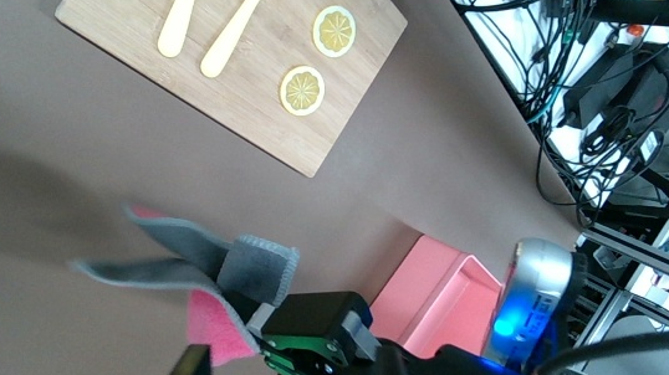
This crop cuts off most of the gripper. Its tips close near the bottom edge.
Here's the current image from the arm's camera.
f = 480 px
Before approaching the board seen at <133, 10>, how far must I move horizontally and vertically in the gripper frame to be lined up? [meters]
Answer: left by 0.163 m and up by 0.199 m
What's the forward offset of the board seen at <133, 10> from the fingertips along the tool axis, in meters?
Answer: 0.290 m
